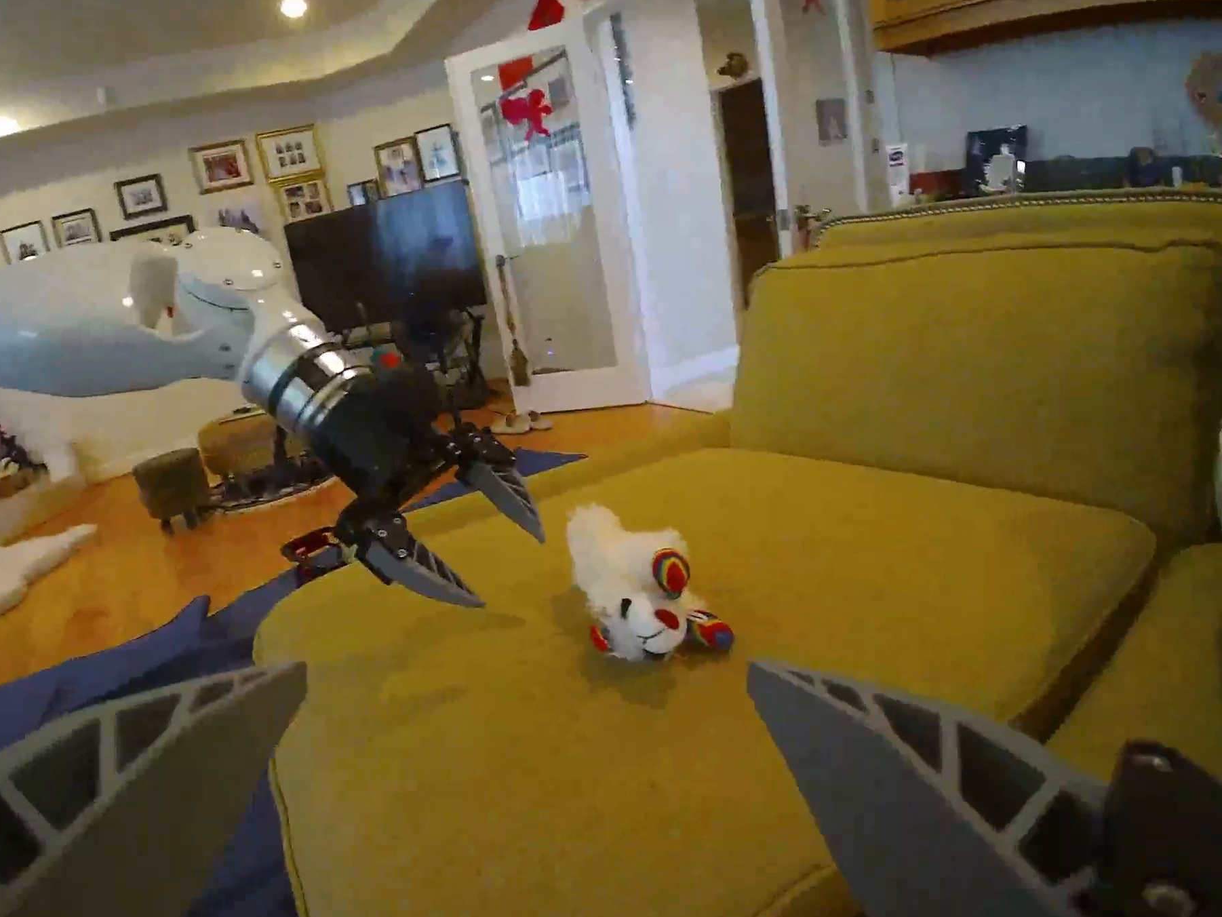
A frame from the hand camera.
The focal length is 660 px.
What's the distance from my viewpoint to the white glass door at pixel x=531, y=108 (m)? 3.484 meters.
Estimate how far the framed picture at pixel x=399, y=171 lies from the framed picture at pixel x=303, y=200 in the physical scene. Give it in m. 0.784 meters.
